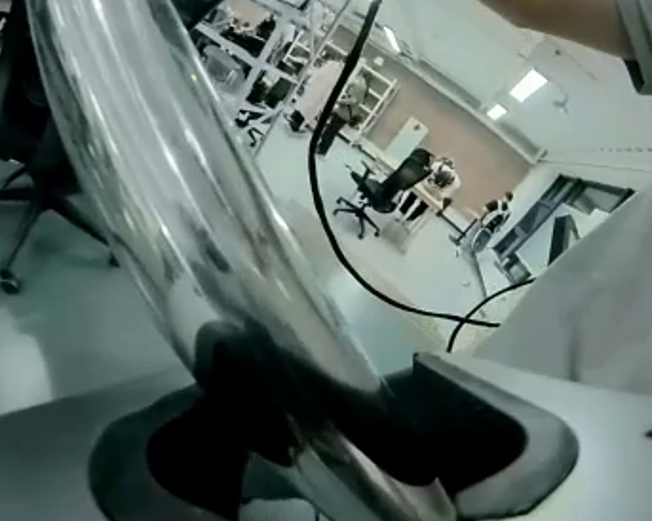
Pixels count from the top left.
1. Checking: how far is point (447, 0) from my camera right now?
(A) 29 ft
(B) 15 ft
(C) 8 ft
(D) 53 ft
C
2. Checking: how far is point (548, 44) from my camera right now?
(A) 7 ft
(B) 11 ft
A
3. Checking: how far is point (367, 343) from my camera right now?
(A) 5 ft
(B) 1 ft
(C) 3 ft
A
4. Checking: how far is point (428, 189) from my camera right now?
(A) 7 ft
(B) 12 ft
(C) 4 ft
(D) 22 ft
B
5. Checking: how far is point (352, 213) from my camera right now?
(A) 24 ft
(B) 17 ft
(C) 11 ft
C
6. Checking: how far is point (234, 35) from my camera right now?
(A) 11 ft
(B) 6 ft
B
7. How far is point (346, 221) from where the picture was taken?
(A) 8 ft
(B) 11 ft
B
